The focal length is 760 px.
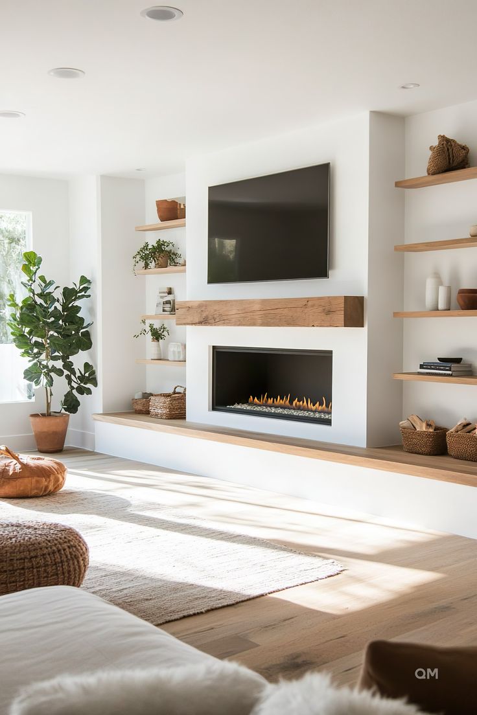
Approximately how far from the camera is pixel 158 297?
7277 millimetres

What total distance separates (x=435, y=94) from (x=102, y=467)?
3.80 meters

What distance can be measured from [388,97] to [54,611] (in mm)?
3756

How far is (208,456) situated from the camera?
586 cm

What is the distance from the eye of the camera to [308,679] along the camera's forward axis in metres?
0.88

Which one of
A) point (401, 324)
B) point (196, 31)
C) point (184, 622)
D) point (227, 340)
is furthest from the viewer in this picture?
point (227, 340)

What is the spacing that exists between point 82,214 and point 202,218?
5.34 ft

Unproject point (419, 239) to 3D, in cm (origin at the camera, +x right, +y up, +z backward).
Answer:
(120, 78, -503)

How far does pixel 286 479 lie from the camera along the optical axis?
17.1 feet

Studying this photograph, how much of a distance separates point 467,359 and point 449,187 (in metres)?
1.11

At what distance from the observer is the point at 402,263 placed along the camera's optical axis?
5.14 m

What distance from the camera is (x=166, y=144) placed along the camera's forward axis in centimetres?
586

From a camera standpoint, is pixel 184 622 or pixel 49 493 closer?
pixel 184 622

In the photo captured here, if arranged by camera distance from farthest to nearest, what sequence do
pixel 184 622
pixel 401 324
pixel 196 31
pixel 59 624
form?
pixel 401 324 > pixel 196 31 > pixel 184 622 > pixel 59 624

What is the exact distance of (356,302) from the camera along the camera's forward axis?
493 cm

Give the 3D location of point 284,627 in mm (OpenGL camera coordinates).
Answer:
(178, -1037, -2912)

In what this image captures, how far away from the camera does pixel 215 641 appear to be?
9.10ft

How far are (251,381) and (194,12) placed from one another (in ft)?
11.2

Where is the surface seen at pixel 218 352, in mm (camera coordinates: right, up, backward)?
(-170, 40, -6301)

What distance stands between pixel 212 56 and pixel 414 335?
2.26 meters

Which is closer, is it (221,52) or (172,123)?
(221,52)

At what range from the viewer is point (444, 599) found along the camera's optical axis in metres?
3.20

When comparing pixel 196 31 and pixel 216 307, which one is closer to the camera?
pixel 196 31
